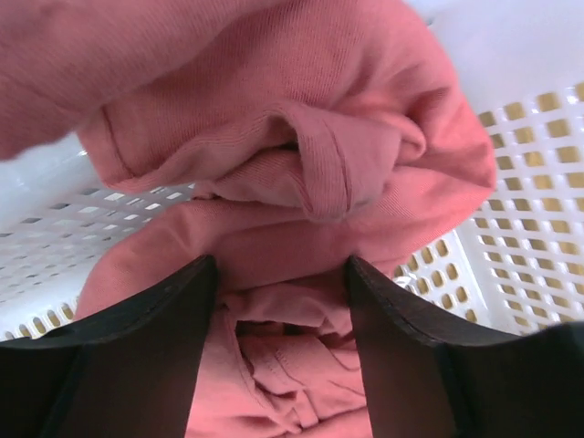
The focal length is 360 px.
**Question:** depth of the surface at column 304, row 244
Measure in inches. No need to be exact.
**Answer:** Around 5in

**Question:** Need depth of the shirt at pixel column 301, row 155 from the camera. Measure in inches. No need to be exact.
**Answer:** Around 4in

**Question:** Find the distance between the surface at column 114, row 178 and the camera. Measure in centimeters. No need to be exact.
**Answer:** Around 11cm

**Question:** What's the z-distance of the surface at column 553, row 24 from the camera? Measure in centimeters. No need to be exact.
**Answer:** Around 12cm

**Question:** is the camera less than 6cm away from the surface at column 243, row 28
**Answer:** No

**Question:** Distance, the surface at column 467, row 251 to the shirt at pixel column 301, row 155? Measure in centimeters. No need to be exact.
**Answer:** Around 15cm

